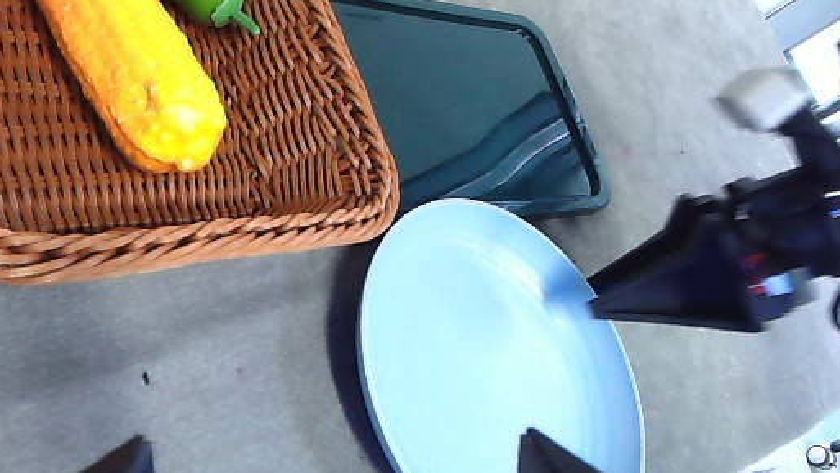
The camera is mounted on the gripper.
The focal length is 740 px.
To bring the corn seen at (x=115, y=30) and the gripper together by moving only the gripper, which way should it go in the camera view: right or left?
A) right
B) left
B)
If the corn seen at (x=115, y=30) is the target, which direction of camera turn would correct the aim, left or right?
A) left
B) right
A)
